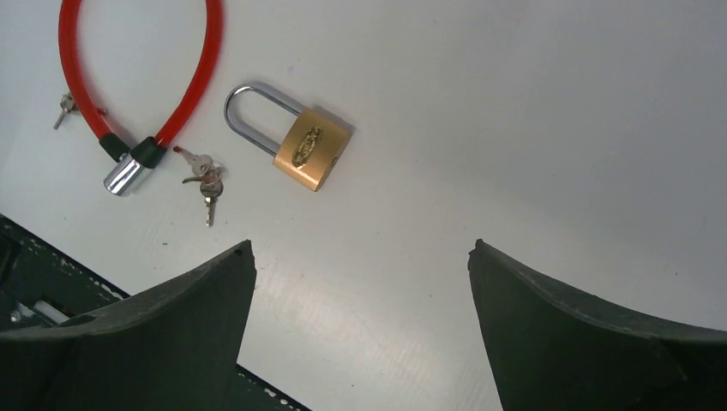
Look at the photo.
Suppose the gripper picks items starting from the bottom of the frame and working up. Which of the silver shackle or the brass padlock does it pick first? The brass padlock
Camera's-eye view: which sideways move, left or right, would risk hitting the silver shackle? Left
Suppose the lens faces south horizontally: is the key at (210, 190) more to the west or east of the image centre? East
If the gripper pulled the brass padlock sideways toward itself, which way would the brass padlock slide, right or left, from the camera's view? Right
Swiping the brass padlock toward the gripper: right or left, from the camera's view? Right
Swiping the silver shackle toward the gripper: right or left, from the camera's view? Right
